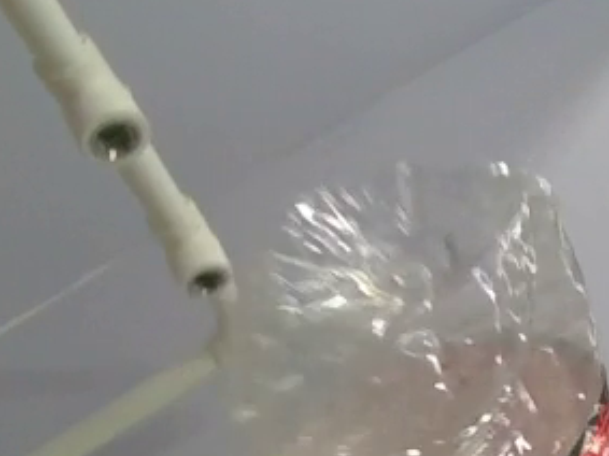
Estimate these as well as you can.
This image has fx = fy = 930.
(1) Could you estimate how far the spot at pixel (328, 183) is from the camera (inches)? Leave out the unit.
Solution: 38.0
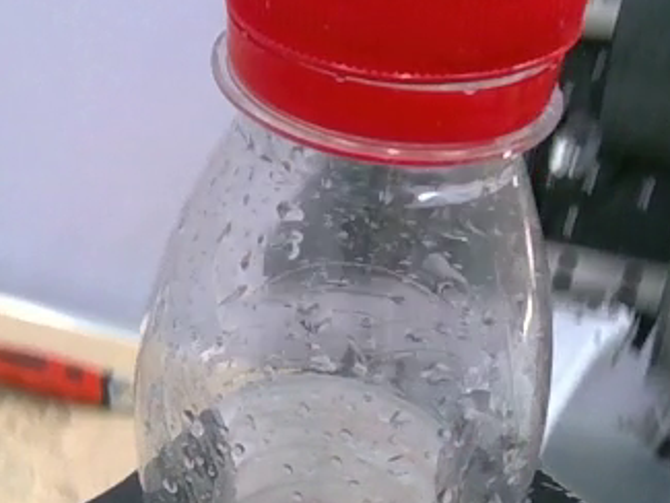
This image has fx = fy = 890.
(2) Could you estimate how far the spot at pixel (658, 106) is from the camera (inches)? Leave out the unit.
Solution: 9.5
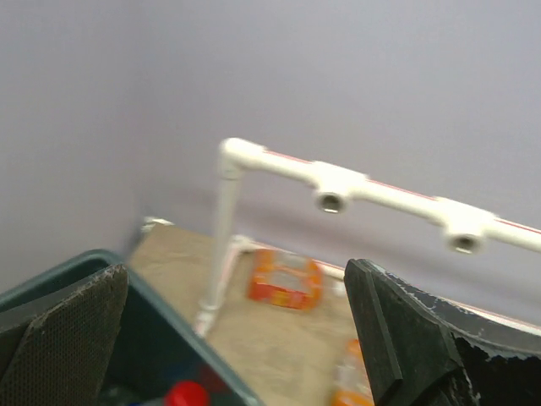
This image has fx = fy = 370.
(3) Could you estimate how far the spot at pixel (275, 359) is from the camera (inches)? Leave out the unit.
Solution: 25.6
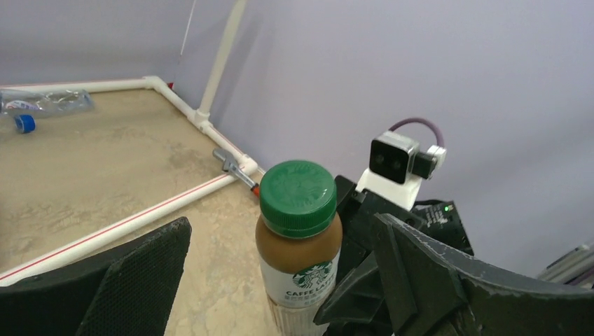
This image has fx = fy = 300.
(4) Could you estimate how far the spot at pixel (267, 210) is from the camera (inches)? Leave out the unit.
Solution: 6.1
